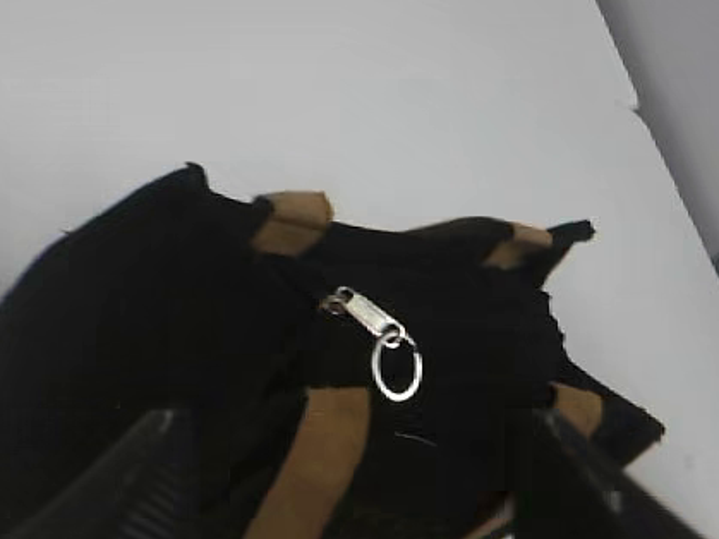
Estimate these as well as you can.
Between the spot at pixel column 362, row 237 and the spot at pixel column 6, row 225, how much farther out is the latter?
Answer: 4.9 in
what is distance of the spot at pixel column 239, row 419 to the camera
Answer: 10.6 in
which one closer to camera, the spot at pixel column 302, row 114 or the spot at pixel column 683, row 117?
Answer: the spot at pixel column 302, row 114
I'd like the distance from the camera to the spot at pixel column 225, row 139.
Answer: 22.1 in
